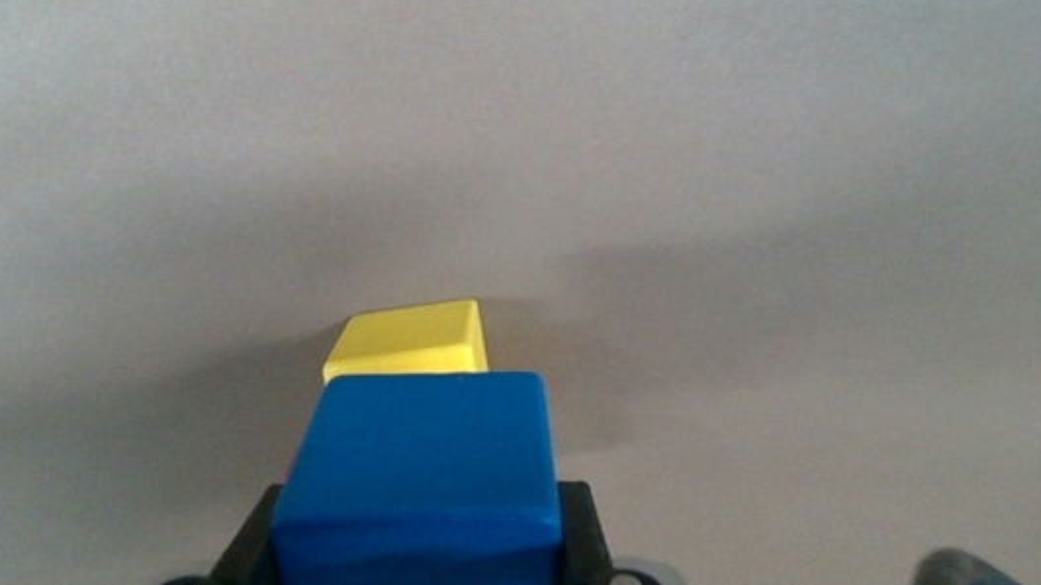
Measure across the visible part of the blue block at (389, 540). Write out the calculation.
Physical span ≈ 5.0 cm
Opposite edges: (274, 540), (560, 540)
Span in the image = 560 - 274 = 286 px
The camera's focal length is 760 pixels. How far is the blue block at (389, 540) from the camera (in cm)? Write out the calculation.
Depth = focal length * physical span / span in the image = 760 * 5.0 / 286 = 13.3 cm
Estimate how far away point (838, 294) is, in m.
0.282
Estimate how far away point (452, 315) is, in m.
0.271
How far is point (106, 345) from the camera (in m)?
0.296
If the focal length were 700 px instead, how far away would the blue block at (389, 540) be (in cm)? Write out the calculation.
Depth = focal length * physical span / span in the image = 700 * 5.0 / 286 = 12.2 cm
